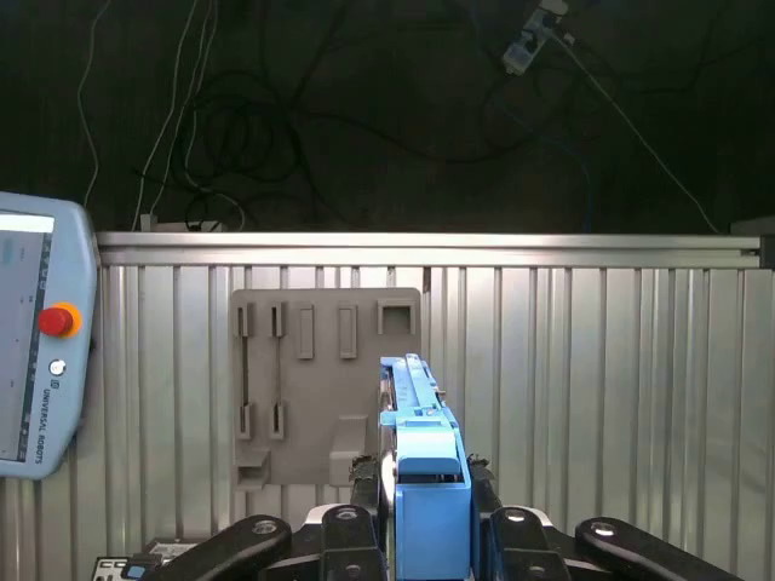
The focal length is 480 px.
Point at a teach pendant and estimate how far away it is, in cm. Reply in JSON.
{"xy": [36, 340], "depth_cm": 49.3}
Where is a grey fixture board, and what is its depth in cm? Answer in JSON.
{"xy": [328, 387], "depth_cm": 52.5}
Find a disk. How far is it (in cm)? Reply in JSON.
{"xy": [418, 454], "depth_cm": 13.7}
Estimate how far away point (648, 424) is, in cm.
54.0
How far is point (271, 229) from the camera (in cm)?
135.0
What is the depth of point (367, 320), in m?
0.522
